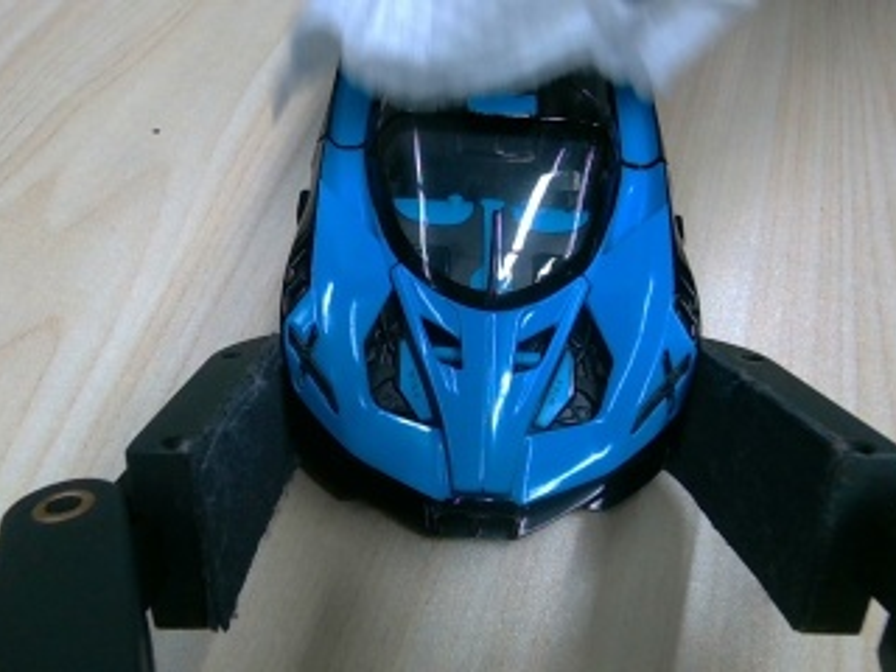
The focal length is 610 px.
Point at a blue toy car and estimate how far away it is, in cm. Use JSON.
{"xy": [491, 315], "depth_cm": 8.2}
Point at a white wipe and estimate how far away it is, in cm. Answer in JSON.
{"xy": [429, 51], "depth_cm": 9.6}
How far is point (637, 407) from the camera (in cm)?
8.0
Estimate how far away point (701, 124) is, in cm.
14.6
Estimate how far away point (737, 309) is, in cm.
12.4
